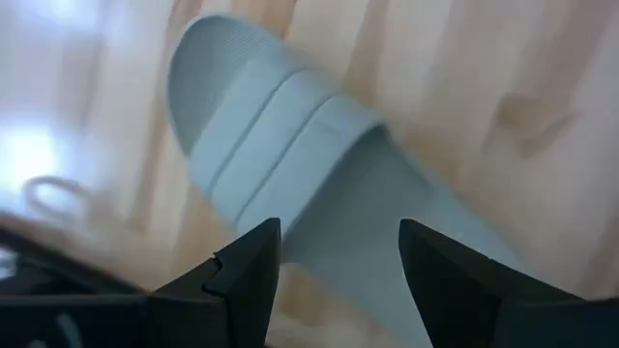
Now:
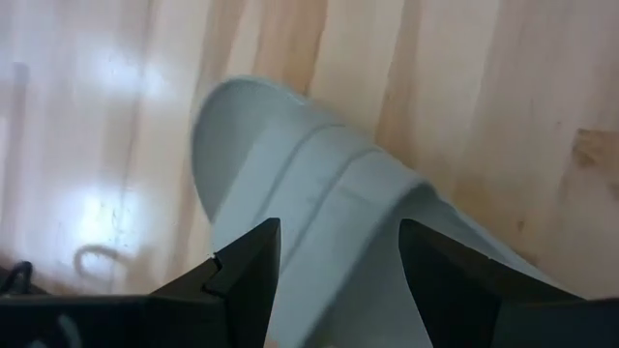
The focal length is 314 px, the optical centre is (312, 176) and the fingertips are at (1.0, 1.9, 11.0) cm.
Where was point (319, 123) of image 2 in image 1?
[297, 64]
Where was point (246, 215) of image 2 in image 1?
[222, 148]
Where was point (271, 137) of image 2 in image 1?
[252, 75]
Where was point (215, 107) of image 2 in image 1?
[192, 45]
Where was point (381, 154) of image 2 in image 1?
[350, 95]
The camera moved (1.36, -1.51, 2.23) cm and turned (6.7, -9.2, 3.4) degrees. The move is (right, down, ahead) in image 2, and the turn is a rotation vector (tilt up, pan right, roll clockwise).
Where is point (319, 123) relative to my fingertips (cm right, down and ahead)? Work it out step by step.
In image 1: (297, 64)
Lens distortion: small
Without the rotation = (297, 64) rotated by (-6.7, 9.2, -3.4) degrees = (342, 103)
Parallax in x = 342 - 319 = 23 px
Pixels from centre = 342 - 312 = 30 px
Depth = (focal length * move right - pixels from centre * move ahead) / parallax = (314 * 1.36 - 30 * 2.23) / 23 = (427.04 - 66.9) / 23 = 360.14 / 23 = 15.7 cm
Right of the camera = (x - centre x) * depth / focal length = (319 - 312) * 15.7 / 314 = 0.3 cm
Down from the camera = (y - centre y) * depth / focal length = (123 - 176) * 15.7 / 314 = -2.6 cm
From the fingertips = (right, down, depth) - fingertips = (0.3, -2.6, 15.7) - (1.0, 1.9, 11.0) = (-0.7, -4.5, 4.7) cm
Would closing now pinch that exact spot? no
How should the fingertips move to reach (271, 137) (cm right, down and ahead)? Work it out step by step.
In image 1: (252, 75)
Lens distortion: small
Without the rotation = (252, 75) rotated by (-6.7, 9.2, -3.4) degrees = (300, 118)
Parallax in x = 300 - 271 = 29 px
Pixels from centre = 300 - 312 = -12 px
Depth = (focal length * move right - pixels from centre * move ahead) / parallax = (314 * 1.36 - (-12) * 2.23) / 29 = (427.04 - (-26.76)) / 29 = 453.8 / 29 = 15.6 cm
Right of the camera = (x - centre x) * depth / focal length = (271 - 312) * 15.6 / 314 = -2.0 cm
Down from the camera = (y - centre y) * depth / focal length = (137 - 176) * 15.6 / 314 = -1.9 cm
From the fingertips = (right, down, depth) - fingertips = (-2.0, -1.9, 15.6) - (1.0, 1.9, 11.0) = (-3.0, -3.8, 4.6) cm
Would closing now pinch that exact spot? no
